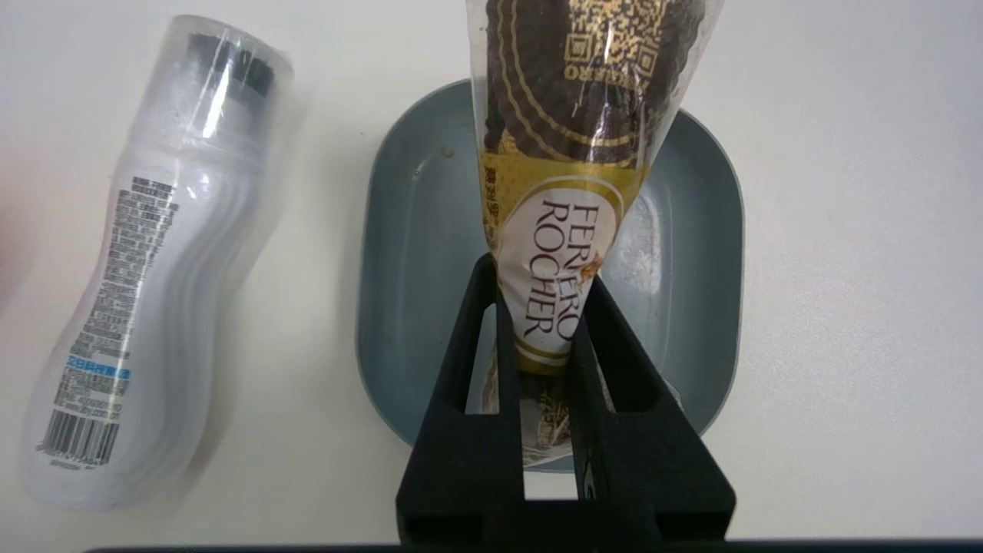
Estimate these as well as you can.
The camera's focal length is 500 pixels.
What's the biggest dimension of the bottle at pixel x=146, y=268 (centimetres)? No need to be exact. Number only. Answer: 15
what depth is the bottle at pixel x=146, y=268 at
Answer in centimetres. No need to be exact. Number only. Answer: 15
